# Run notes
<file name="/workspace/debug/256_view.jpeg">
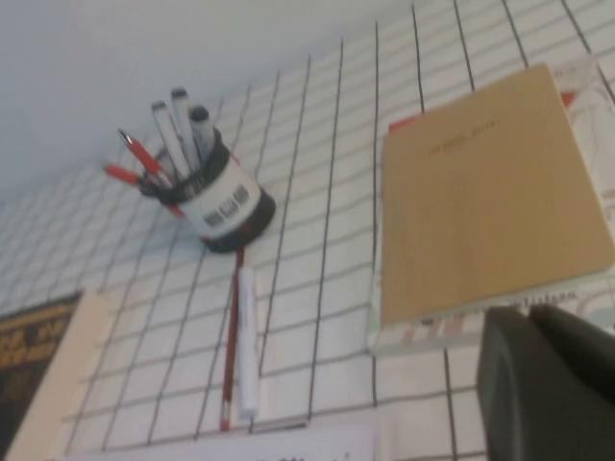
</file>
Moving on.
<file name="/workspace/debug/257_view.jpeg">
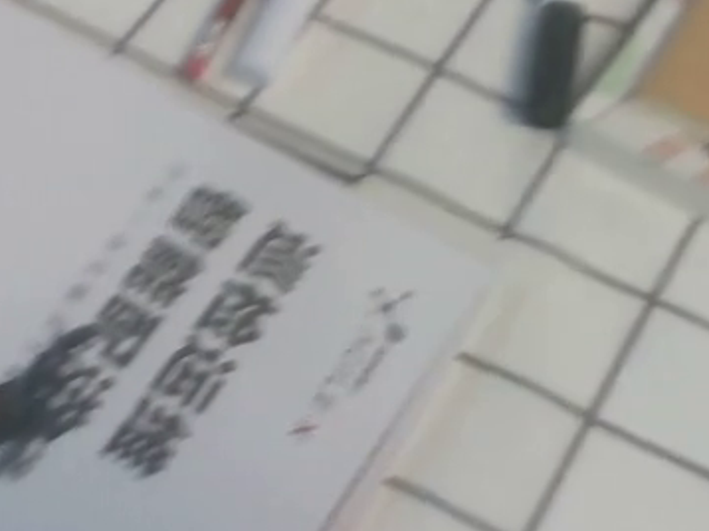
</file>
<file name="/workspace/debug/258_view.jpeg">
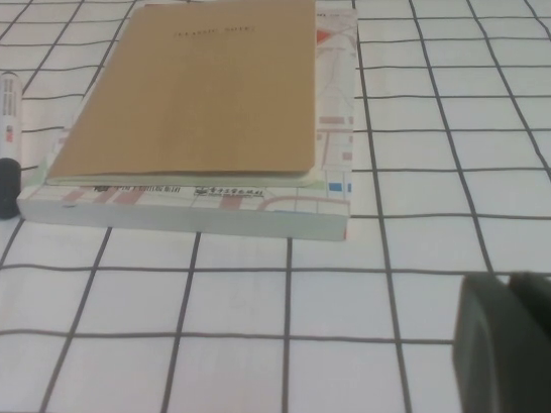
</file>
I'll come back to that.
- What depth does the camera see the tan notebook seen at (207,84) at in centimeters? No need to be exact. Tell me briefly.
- Roughly 38 centimeters.
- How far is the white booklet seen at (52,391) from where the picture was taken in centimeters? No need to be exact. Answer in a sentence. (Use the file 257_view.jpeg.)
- Its depth is about 34 centimeters.
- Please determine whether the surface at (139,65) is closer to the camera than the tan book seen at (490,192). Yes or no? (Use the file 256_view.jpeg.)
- no
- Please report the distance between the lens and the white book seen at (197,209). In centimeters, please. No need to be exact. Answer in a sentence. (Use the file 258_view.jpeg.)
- The depth is 31 centimeters.
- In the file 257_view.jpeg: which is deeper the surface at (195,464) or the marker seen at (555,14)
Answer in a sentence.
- My answer is the marker seen at (555,14).
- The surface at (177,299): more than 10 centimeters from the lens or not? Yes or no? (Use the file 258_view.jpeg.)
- yes
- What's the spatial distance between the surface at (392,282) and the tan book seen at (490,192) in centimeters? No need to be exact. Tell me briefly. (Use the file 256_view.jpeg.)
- Around 9 centimeters, point to point.
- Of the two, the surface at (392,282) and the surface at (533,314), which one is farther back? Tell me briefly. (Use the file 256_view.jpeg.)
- The surface at (392,282), I'd say.
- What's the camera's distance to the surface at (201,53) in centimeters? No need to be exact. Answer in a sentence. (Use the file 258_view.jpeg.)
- The camera is 41 centimeters from the surface at (201,53).
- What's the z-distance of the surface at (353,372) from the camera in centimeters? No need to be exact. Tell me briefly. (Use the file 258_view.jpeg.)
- 26 centimeters or so.
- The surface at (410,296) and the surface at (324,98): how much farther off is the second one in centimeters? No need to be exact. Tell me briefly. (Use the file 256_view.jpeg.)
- Roughly 30 centimeters.
